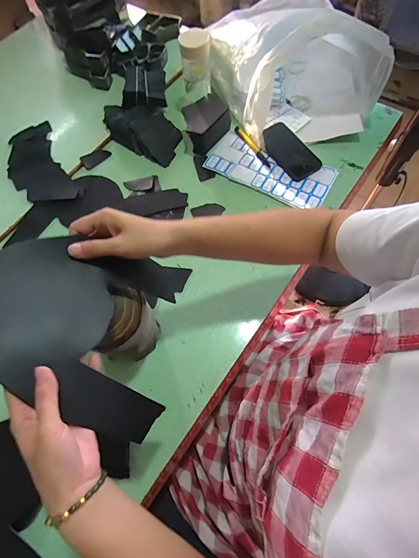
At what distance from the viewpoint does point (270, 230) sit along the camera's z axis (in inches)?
15.52

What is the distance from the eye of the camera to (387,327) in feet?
0.764

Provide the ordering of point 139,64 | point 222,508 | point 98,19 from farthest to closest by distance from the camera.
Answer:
point 98,19, point 139,64, point 222,508

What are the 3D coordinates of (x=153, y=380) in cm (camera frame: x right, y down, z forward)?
(-9.3, 16.9, 49.9)

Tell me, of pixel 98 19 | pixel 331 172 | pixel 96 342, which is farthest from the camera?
pixel 98 19

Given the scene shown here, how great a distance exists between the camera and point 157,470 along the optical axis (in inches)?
17.26

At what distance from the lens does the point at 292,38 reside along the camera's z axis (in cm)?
65.8

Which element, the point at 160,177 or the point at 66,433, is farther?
the point at 160,177

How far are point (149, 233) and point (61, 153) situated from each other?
19.69 inches

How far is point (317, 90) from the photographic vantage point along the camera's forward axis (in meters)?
0.740

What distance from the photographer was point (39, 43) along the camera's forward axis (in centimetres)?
86.1

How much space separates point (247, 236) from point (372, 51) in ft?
1.581

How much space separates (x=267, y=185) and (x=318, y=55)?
341mm

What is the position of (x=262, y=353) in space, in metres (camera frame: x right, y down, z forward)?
(0.092, 0.131, 0.524)

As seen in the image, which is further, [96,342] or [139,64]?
[139,64]

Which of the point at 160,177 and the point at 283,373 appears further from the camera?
the point at 160,177

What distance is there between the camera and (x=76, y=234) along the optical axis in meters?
0.359

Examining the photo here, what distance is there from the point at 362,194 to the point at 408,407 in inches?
35.28

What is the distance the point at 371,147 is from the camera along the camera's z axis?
0.680m

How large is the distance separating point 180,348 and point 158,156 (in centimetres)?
42.2

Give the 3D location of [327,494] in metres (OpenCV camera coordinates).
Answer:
(0.079, 0.145, 0.199)

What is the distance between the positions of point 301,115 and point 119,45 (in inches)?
19.28

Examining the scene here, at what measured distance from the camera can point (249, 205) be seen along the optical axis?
2.093ft
